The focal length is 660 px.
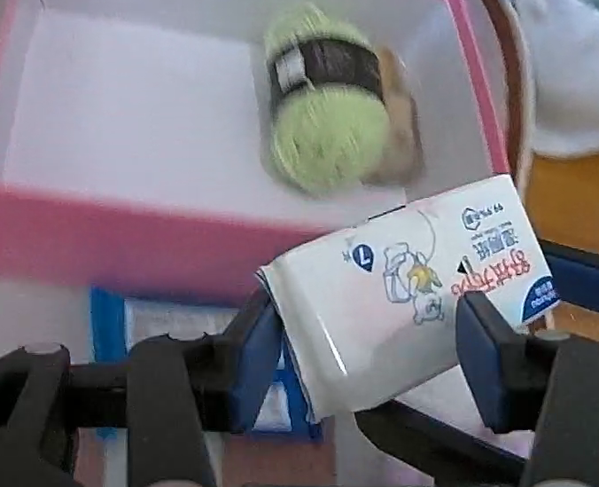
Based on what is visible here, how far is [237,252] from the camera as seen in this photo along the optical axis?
320 mm

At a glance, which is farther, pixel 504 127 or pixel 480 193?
pixel 504 127

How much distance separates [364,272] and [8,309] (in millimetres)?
261

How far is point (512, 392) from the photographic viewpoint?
0.10 m

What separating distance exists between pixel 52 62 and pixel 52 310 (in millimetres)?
168

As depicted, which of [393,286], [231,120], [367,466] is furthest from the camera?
[231,120]

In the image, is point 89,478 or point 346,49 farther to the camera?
point 346,49

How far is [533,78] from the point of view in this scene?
0.49m

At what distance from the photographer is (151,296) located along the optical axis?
36.4 centimetres

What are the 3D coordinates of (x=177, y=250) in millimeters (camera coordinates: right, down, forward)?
(-59, 4, 315)

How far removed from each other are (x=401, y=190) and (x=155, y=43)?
20.4cm

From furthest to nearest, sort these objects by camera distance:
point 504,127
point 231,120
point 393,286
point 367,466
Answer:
point 504,127, point 231,120, point 367,466, point 393,286

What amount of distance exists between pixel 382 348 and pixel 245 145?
0.31 meters

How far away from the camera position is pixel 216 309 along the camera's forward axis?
37.5 centimetres

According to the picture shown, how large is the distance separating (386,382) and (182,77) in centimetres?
34.3

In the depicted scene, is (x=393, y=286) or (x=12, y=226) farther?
(x=12, y=226)

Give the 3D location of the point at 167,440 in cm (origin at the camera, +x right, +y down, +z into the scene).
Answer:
(-1.6, 2.4, 7.6)

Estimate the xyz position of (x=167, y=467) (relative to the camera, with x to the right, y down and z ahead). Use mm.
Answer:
(-15, 26, 71)

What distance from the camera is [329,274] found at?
0.15 m

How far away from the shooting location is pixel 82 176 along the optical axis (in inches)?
15.21

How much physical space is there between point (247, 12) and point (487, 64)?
19.4 cm

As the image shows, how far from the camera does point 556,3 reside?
433 millimetres

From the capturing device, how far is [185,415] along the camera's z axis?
8.2cm
